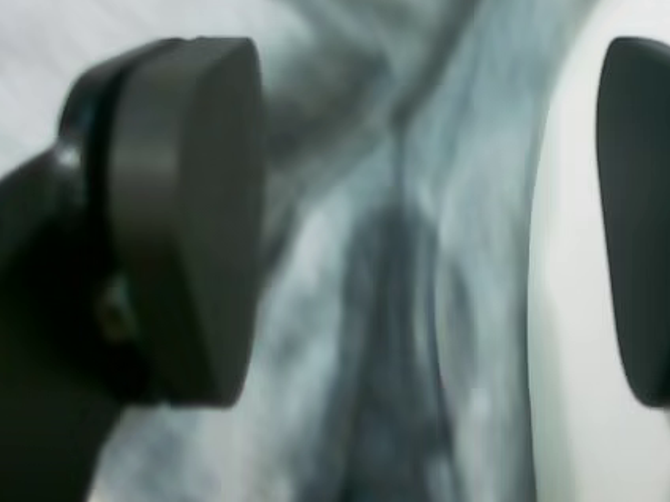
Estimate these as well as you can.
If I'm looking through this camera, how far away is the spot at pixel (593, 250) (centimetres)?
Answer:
About 14.7 cm.
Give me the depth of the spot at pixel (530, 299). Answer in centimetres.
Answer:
About 15.1 cm.
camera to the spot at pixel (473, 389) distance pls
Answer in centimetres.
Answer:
About 15.1 cm.
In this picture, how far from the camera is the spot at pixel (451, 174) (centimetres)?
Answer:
About 15.4 cm.
